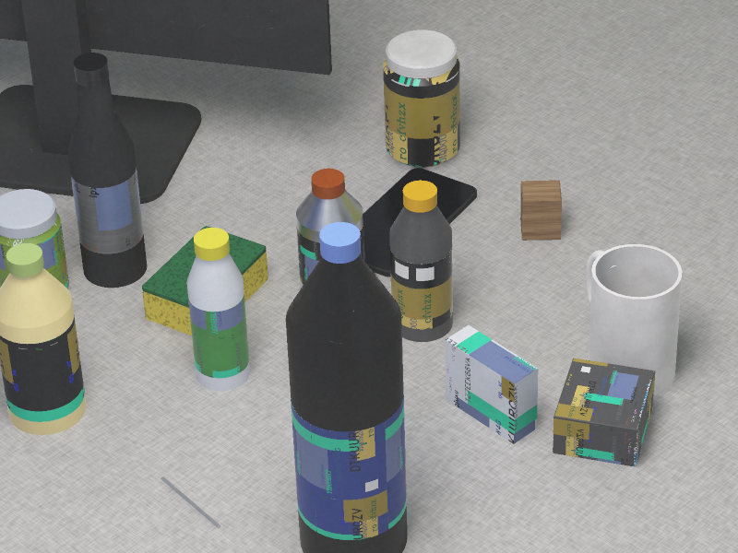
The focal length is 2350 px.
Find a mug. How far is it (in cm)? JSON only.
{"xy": [635, 309], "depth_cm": 198.9}
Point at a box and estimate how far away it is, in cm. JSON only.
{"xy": [491, 383], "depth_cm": 199.2}
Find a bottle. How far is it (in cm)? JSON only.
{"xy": [218, 313], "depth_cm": 202.1}
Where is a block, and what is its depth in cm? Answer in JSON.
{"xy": [541, 210], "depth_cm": 221.2}
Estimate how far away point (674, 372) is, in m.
2.068
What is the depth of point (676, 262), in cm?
202.0
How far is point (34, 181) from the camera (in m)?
2.318
